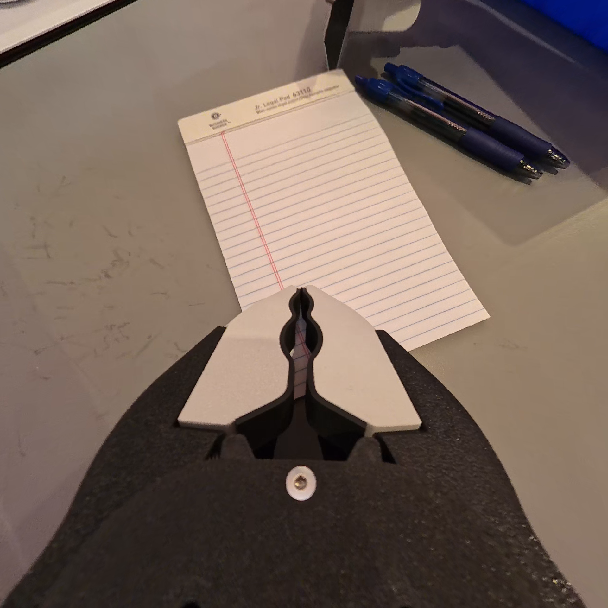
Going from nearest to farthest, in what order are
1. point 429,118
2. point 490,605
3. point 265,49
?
point 490,605 < point 429,118 < point 265,49

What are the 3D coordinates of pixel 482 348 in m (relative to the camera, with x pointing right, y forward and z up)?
(0.099, 0.141, -0.025)

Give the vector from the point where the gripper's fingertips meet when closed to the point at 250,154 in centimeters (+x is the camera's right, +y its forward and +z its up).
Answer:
(-3.7, 3.3, 9.6)

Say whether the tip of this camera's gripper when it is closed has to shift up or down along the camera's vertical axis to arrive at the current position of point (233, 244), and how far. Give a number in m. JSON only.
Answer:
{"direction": "up", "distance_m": 0.029}

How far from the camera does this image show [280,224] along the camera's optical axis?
0.16 meters

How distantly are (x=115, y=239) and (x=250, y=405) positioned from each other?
0.16 meters

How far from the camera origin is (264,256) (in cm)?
15.7

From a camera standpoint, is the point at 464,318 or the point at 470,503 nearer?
the point at 470,503

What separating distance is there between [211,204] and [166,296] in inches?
2.61

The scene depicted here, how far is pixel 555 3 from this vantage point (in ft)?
0.65

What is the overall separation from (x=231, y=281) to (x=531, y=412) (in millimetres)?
177

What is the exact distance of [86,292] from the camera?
153mm

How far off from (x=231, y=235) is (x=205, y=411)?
0.397 ft

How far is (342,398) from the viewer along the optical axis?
71 millimetres

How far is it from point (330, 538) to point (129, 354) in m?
0.14

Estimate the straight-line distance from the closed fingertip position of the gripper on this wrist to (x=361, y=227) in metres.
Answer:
0.06

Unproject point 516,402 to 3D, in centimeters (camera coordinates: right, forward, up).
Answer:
(11.1, 13.3, -5.1)

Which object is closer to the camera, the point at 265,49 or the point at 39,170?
the point at 39,170

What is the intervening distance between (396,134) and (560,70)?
0.14 meters

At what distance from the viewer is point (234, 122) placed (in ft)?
0.61

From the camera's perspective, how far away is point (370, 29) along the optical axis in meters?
0.18

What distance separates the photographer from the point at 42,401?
137 millimetres

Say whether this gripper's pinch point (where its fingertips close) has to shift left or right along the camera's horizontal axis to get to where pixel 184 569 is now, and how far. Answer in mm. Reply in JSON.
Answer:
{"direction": "left", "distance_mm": 17}

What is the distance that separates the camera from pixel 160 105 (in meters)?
0.19

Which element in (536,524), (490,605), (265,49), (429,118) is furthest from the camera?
(265,49)

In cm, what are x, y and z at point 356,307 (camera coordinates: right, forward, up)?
(3.1, 14.8, -0.2)

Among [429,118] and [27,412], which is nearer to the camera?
[27,412]
